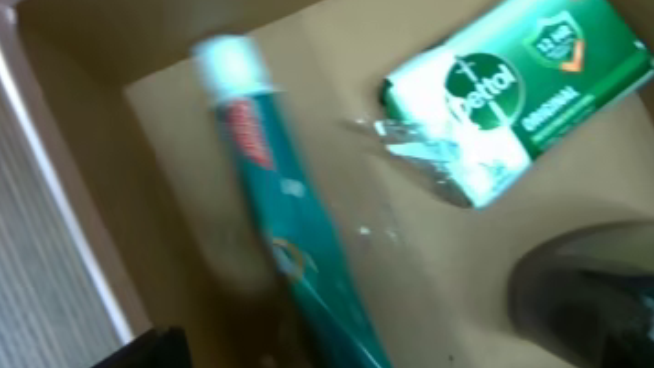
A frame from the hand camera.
Find the depth of point (x=295, y=191).
198 millimetres
Report the point-to-point distance between point (x=279, y=79) and point (x=427, y=180).
67 millimetres
Work out how far point (x=226, y=348) is from the camera's viewpoint.
196 millimetres
Would point (x=427, y=180) be farther from the viewpoint than point (x=147, y=288)?
yes
distance point (x=226, y=348) and point (x=482, y=242)
100 millimetres
Does the gap between the lens and point (x=151, y=149) exceed 300 millimetres?
no
Report the depth value at point (x=279, y=79).
223 millimetres
Tell me the distance from the camera to point (x=482, y=242).
224 millimetres
